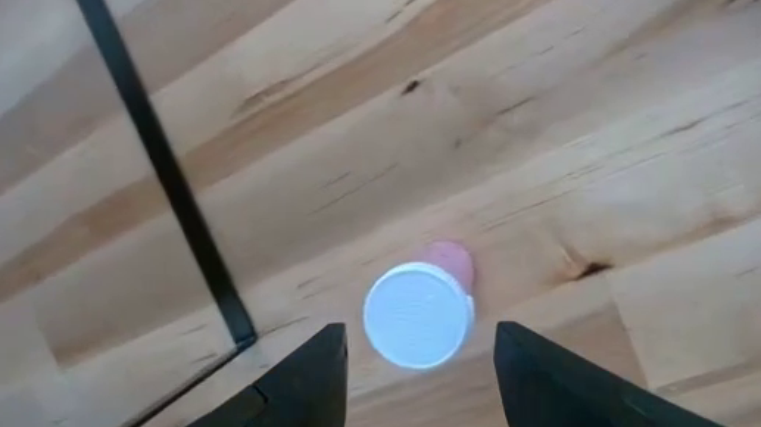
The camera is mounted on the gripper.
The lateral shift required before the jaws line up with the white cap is 0.2 cm to the left.
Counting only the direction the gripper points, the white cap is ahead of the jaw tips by 1.2 cm.
